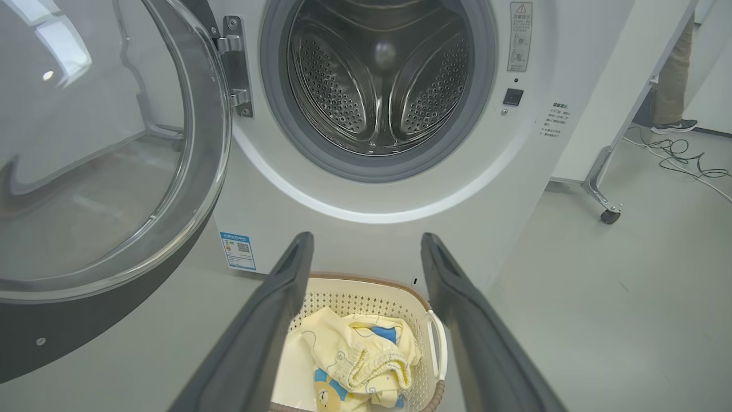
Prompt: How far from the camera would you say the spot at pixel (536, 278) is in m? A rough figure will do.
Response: 0.74

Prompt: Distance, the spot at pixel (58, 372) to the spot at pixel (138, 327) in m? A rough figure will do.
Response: 0.13

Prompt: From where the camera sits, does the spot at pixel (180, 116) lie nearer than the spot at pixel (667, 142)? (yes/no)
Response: yes

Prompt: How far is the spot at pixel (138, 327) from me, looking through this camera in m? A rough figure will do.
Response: 0.54

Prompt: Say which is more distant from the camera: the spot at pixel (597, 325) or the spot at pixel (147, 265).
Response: spot at pixel (597, 325)

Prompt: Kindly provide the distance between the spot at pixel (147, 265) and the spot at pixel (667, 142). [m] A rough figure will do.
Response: 2.82

